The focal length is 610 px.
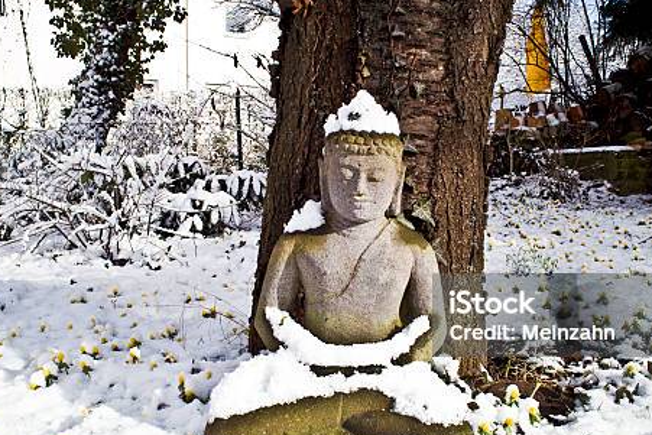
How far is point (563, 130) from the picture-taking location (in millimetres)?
10282

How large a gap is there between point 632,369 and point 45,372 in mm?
2884

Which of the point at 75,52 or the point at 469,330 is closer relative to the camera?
the point at 469,330

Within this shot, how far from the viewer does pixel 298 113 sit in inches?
116

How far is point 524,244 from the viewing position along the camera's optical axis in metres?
6.05

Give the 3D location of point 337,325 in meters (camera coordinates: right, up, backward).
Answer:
(0.05, -0.44, -2.47)

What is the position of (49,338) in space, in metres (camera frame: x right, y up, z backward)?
(-1.64, -0.72, -3.71)

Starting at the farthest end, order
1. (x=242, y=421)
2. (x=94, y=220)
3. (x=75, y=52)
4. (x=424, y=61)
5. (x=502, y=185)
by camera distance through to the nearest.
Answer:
(x=502, y=185), (x=75, y=52), (x=94, y=220), (x=424, y=61), (x=242, y=421)

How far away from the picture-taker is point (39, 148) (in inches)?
279

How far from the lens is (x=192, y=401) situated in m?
2.77

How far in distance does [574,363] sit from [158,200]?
446 cm

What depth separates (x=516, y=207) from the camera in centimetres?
842

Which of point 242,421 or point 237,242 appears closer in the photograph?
point 242,421

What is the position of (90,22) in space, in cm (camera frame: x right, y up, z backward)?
(-303, 252, -802)

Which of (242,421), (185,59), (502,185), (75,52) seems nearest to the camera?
(242,421)

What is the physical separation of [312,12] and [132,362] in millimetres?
2021

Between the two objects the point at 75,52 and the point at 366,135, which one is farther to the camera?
the point at 75,52

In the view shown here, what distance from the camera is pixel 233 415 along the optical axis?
2313 mm

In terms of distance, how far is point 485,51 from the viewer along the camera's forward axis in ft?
9.40

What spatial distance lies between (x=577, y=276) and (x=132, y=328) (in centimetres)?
316

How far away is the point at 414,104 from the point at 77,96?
6.72 meters

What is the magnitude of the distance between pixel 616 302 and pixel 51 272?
4.59m

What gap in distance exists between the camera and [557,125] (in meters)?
10.3
